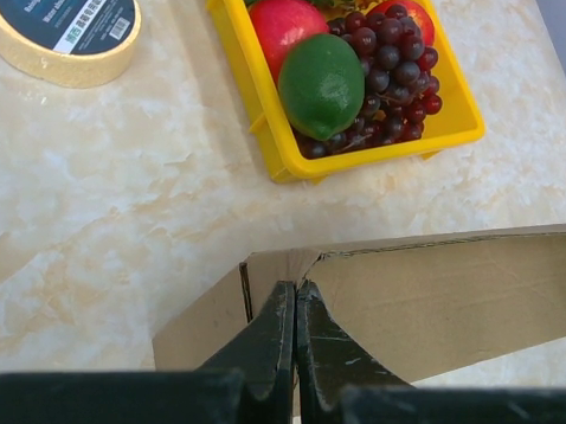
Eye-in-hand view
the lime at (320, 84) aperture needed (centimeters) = 6.4
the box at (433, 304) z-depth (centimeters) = 22.3
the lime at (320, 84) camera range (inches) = 13.0
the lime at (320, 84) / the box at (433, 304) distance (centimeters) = 18.4
